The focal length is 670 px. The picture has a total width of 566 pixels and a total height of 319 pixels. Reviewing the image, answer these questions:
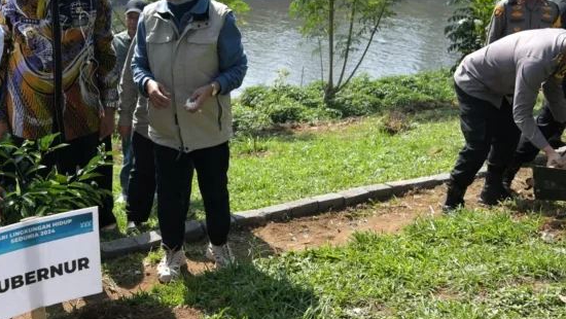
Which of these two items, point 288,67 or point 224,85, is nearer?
point 224,85

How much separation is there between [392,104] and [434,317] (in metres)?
10.5

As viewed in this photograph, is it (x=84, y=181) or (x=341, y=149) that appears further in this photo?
(x=341, y=149)

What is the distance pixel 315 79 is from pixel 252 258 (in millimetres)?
15493

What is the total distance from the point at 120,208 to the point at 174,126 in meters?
2.25

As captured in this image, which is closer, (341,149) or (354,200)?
(354,200)

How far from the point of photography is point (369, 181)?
643 centimetres

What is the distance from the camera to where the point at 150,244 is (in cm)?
456

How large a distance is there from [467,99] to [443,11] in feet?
104

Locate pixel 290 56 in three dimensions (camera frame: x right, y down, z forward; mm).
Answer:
(192, -3475, 22895)

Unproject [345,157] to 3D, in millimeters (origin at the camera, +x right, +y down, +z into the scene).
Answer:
(669, -17, 7738)

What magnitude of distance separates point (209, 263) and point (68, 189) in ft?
6.61

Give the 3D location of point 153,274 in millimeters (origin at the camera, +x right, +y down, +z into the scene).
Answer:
(-820, 727, 4176)

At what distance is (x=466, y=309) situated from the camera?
3.44 m

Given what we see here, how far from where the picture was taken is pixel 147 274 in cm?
418

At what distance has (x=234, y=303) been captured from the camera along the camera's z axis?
136 inches

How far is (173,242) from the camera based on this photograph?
13.1 ft

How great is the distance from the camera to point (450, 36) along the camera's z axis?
45.2 feet

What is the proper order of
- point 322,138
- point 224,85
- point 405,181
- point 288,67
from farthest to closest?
point 288,67 > point 322,138 > point 405,181 > point 224,85

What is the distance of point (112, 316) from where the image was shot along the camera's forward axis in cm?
327

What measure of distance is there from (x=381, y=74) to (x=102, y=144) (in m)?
16.5

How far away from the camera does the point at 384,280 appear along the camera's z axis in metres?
3.79

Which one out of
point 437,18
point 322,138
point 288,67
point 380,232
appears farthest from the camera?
point 437,18
